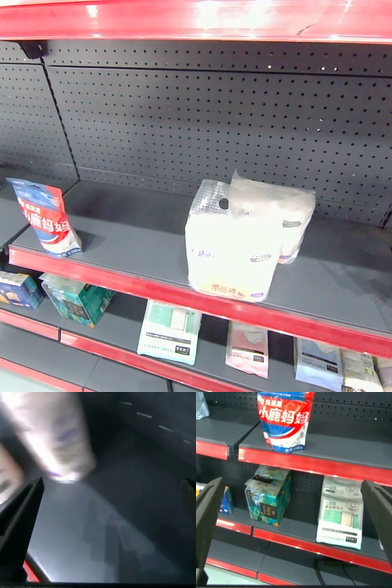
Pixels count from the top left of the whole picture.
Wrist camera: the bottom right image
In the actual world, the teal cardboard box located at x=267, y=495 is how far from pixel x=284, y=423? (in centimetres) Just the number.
28.5
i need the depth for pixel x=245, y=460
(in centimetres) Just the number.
50.2
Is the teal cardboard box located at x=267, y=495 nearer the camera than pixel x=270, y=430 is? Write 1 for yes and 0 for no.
0
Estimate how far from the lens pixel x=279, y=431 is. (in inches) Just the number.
18.0
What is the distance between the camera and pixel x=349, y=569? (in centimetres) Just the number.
98.8
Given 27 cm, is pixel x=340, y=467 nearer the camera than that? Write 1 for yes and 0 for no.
0
